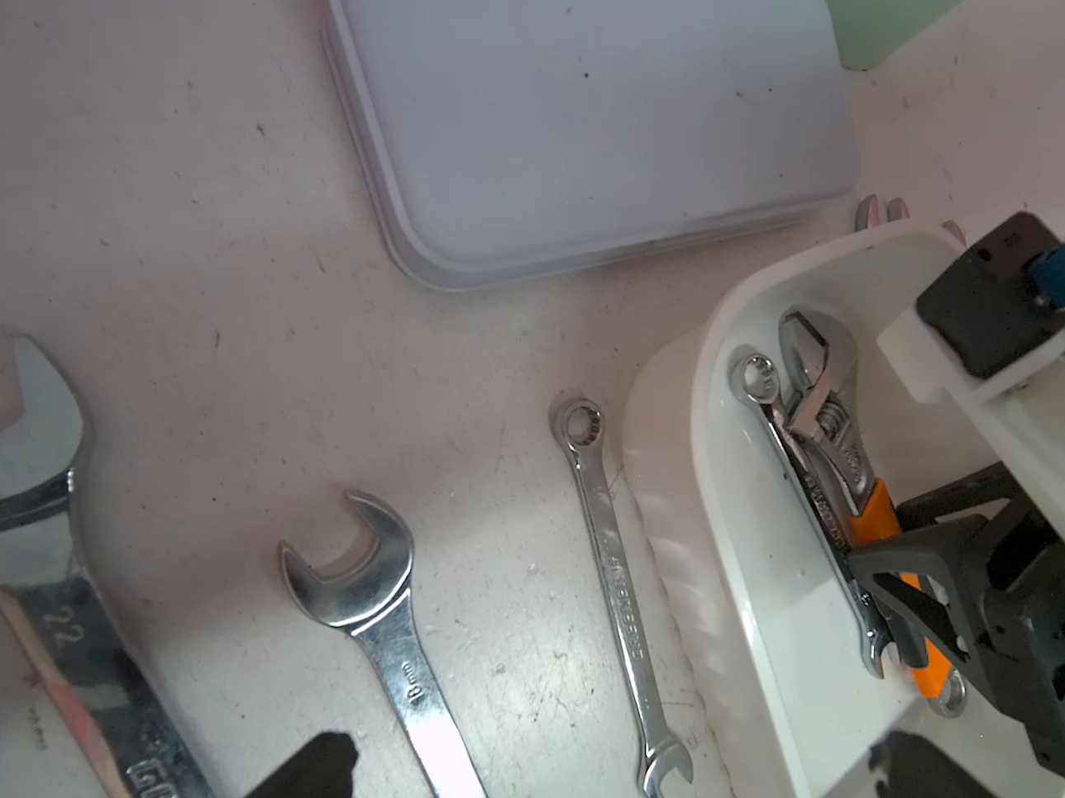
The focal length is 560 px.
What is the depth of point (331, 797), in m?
0.089
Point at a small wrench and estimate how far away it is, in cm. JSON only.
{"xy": [578, 418], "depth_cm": 20.3}
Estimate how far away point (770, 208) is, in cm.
22.3
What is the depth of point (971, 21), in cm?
33.2
